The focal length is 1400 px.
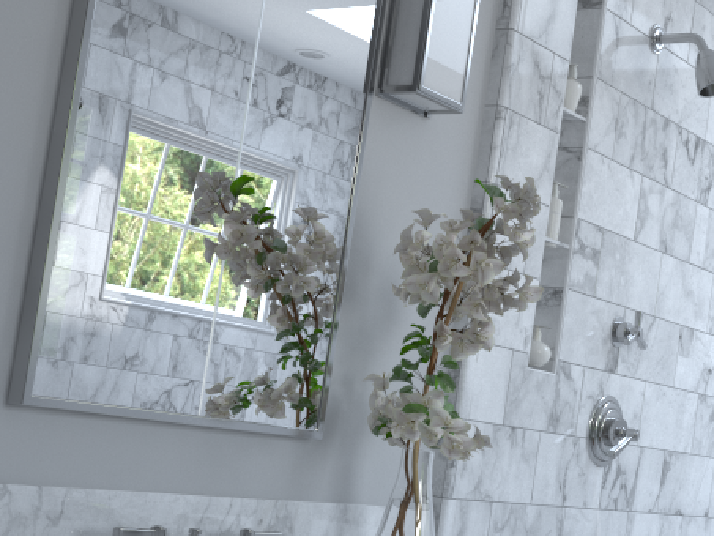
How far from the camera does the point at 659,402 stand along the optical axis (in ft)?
19.3

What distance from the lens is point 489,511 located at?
5498 millimetres

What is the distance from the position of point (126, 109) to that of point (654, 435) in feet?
13.6

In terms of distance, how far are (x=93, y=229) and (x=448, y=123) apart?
982 mm

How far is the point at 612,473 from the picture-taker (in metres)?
5.66

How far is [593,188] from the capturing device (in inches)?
249

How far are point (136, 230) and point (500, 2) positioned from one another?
3.76 feet

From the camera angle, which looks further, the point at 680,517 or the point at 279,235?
the point at 680,517

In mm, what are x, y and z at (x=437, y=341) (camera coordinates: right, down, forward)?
(141, 130, 2473)

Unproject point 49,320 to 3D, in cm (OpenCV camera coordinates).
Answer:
(-44, 8, 199)

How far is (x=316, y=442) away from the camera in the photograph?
2536 mm

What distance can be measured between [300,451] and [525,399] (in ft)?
11.0

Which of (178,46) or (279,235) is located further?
(279,235)

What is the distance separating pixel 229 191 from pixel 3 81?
1.52 ft

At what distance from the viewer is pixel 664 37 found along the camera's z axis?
6740 mm

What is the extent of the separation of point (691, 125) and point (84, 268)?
5.01 m

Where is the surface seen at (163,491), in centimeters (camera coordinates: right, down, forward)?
(-31, 36, 223)

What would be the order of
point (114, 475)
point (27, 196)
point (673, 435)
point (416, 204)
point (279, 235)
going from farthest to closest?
1. point (673, 435)
2. point (416, 204)
3. point (279, 235)
4. point (114, 475)
5. point (27, 196)

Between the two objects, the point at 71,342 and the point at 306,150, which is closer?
the point at 71,342

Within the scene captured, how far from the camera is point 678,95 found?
21.9ft

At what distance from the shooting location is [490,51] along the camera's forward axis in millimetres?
2924

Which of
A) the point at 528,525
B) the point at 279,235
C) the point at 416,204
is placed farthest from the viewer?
the point at 528,525

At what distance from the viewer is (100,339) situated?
81.6 inches
